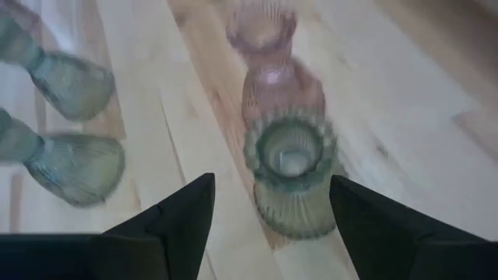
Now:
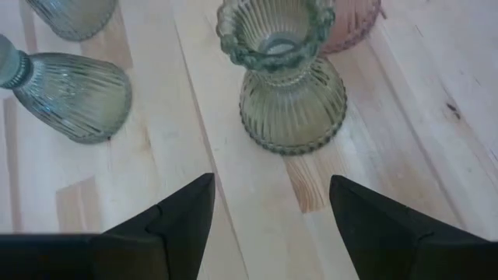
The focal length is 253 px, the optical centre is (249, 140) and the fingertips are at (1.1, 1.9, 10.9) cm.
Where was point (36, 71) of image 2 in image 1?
[46, 149]
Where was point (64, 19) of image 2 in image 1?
[70, 104]
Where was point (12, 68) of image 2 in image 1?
[30, 147]
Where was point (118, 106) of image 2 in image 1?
[112, 171]
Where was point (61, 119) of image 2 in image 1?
[63, 186]
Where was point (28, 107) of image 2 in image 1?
[36, 178]
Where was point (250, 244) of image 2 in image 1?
out of view
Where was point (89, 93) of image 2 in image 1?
[88, 163]
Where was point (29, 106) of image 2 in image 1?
[37, 176]
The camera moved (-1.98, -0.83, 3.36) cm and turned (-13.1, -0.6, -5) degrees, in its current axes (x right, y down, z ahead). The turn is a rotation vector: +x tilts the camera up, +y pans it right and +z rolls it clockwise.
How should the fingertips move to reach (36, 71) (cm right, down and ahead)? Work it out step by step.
Match in image 1: (46, 149)
Lens distortion: small
Corrected for the turn = (46, 149) rotated by (13.1, 0.6, 5) degrees = (48, 73)
Shift in x = 48 - 36 = 12 px
Pixels from centre = 48 - 249 = -201 px
Depth = (focal length * move right - pixels from centre * move ahead) / shift = (253 * (-1.98) - (-201) * 3.36) / 12 = (-500.94 - (-675.36)) / 12 = 174.42 / 12 = 14.5 cm
Right of the camera ~ -12.4 cm
Down from the camera ~ -4.0 cm
From the fingertips = (right, down, depth) - fingertips = (-12.4, -4.0, 14.5) - (1.1, 1.9, 10.9) = (-13.5, -5.9, 3.6) cm
Between the fingers? no
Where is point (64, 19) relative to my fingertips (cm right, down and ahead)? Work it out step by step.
Match in image 1: (70, 104)
Lens distortion: small
Corrected for the turn = (70, 104) rotated by (13.1, 0.6, 5) degrees = (68, 26)
Shift in y = 26 - 19 = 7 px, too small to triangulate
Depth by eye ~ 20.9 cm
Right of the camera ~ -15.5 cm
Down from the camera ~ -10.2 cm
From the fingertips = (right, down, depth) - fingertips = (-15.5, -10.2, 20.9) - (1.1, 1.9, 10.9) = (-16.6, -12.1, 10.0) cm
Between the fingers? no
